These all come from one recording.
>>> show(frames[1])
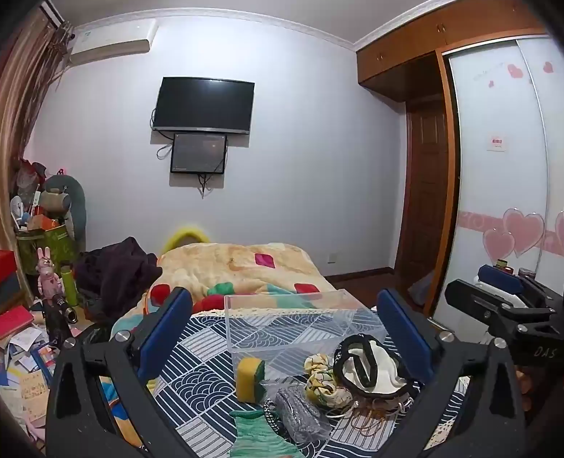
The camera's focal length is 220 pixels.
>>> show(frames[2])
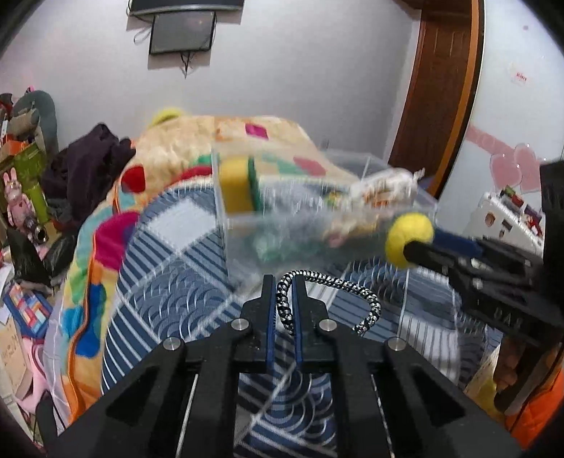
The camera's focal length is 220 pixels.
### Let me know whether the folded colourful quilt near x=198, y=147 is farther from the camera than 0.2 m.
Yes.

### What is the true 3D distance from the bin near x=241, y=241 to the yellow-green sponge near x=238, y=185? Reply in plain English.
roughly 0.05 m

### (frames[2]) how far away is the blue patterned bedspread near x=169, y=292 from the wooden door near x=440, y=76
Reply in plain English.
About 2.35 m apart.

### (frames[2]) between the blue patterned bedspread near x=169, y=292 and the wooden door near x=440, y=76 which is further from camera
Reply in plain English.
The wooden door is farther.

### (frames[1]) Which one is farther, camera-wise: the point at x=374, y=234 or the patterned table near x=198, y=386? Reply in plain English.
the point at x=374, y=234

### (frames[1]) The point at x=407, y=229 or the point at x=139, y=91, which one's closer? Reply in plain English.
Going with the point at x=139, y=91.

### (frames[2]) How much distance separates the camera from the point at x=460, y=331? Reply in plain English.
It's 0.16 m away.

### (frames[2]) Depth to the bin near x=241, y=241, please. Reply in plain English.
Roughly 0.16 m.

